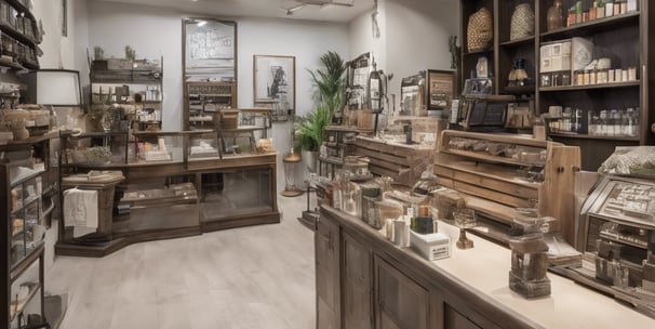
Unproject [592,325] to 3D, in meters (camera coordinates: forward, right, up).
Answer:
(1.23, 0.72, -0.44)

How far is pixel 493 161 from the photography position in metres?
2.31

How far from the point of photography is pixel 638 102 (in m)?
3.47

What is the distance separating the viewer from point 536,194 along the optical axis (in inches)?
73.0

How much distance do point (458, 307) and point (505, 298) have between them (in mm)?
174

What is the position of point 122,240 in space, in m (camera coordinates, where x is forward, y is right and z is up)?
(5.47, -2.49, -0.93)

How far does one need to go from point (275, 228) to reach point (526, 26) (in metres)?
3.99

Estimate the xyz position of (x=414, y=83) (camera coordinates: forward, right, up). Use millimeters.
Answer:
(6363, 1230, 1138)

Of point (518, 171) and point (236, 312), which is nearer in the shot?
point (518, 171)

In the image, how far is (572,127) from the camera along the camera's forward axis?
156 inches

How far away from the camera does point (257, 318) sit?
356 centimetres

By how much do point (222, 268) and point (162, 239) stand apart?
1.47 meters

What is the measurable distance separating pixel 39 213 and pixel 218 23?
229 inches

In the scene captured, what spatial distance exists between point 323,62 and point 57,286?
244 inches

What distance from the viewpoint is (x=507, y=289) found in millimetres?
1478

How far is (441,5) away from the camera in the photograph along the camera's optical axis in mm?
7348

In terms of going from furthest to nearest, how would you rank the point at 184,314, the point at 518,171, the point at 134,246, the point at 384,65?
the point at 384,65 → the point at 134,246 → the point at 184,314 → the point at 518,171

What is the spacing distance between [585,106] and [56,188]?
5458 millimetres

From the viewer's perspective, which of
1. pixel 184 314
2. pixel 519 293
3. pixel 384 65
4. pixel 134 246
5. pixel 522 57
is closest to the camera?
pixel 519 293

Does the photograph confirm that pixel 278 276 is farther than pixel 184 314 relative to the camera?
Yes

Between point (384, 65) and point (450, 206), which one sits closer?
point (450, 206)

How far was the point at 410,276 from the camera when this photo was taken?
6.07 ft

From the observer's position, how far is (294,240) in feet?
18.8
